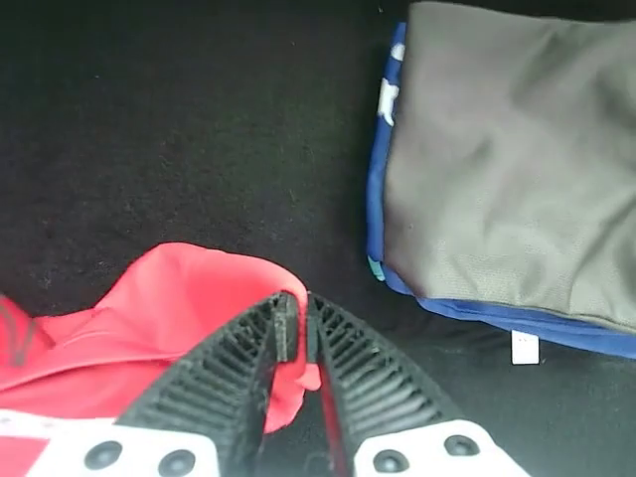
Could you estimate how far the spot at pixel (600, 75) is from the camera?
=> about 24.1 cm
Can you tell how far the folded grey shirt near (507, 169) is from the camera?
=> about 22.5 cm
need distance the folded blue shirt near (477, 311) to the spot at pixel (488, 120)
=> about 9.9 cm
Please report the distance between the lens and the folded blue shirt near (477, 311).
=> about 22.2 cm
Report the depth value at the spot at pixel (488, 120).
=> about 23.4 cm
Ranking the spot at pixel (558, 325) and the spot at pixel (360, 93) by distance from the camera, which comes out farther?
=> the spot at pixel (360, 93)
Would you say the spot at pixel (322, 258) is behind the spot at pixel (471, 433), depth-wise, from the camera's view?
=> yes
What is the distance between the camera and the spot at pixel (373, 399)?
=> about 9.1 cm
